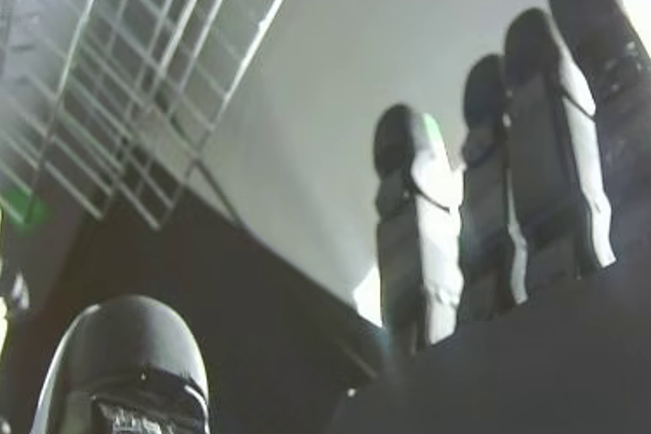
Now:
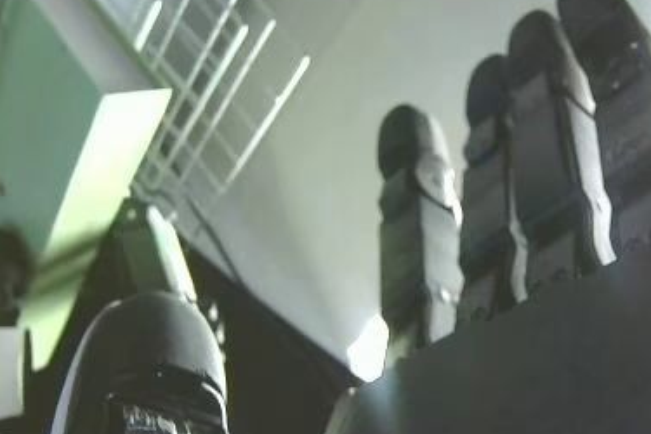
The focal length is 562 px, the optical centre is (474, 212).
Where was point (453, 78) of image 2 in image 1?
[453, 1]
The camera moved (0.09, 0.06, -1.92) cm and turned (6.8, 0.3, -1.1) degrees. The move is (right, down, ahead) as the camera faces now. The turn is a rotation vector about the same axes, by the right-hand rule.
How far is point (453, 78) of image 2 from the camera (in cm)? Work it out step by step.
Match in image 1: (453, 1)
Lens distortion: small
Without the rotation = (453, 1) rotated by (-6.8, -0.3, 1.1) degrees = (454, 74)
Parallax in y = 74 − 78 = -4 px, too small to triangulate
Estimated depth ≈ 47.0 cm
